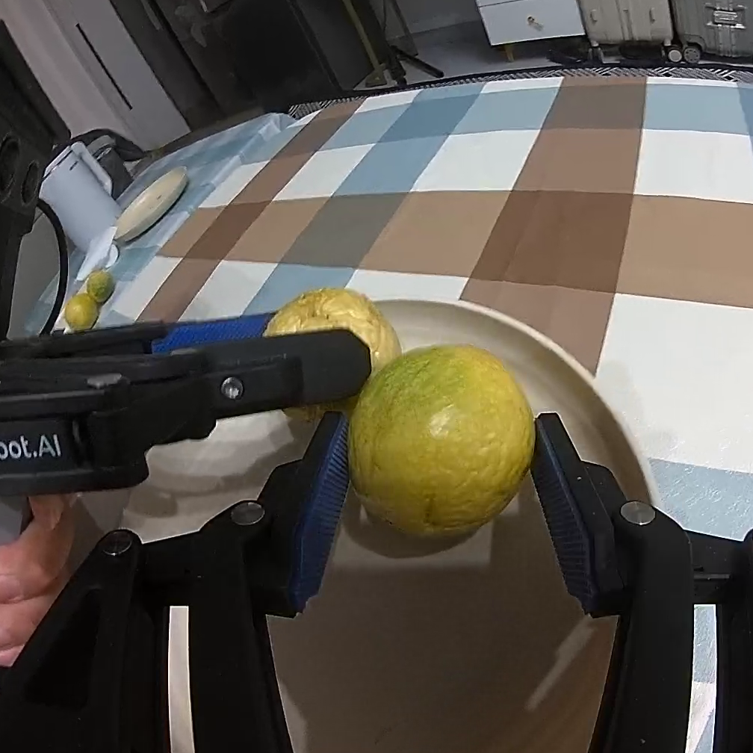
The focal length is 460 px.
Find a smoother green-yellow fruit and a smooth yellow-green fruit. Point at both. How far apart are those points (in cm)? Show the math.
Smoother green-yellow fruit: pixel (81, 311), depth ≈ 52.0 cm
Smooth yellow-green fruit: pixel (441, 443), depth ≈ 10.1 cm
Gap across the image ≈ 52.7 cm
Depth gap = 52.0 − 10.1 = 41.9 cm
Total distance = √(gap across the image² + depth gap²) = √(52.7² + 41.9²) = 67.3 cm
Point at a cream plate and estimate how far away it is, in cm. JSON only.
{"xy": [143, 214], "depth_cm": 71.0}
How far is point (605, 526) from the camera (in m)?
0.07
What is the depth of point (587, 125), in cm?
25.5
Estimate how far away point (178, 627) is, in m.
0.13
